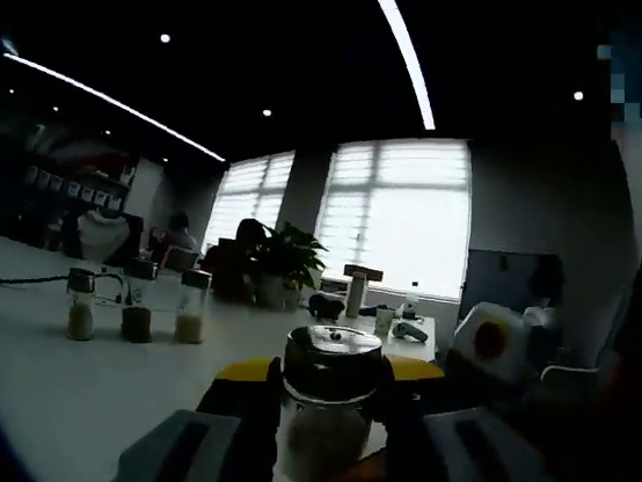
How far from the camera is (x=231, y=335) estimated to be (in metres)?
0.457

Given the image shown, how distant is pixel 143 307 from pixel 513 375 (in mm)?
416

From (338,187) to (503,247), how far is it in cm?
200.0

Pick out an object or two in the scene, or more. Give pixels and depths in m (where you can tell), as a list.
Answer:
- table (34, 379)
- seasoning bottle (328, 396): 0.087 m
- potted plant (290, 263): 1.000 m

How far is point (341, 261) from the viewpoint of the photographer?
106.01 inches

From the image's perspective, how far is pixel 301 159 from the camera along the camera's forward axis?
10.839 feet

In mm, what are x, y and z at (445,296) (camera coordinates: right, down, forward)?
(1173, 514, 2044)

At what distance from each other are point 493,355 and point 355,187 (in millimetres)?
2831

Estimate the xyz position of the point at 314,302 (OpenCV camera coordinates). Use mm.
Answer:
(-27, 251, 966)

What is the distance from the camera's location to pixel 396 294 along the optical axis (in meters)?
2.260

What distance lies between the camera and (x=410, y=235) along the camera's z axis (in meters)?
2.372

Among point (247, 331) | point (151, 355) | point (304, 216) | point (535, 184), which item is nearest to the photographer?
point (151, 355)

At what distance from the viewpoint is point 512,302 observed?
4.483 feet

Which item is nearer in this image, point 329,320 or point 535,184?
point 329,320

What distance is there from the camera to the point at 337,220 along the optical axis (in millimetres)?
2842

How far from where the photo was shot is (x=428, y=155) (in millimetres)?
2459

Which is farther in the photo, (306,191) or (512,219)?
(306,191)

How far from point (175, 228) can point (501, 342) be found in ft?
9.084
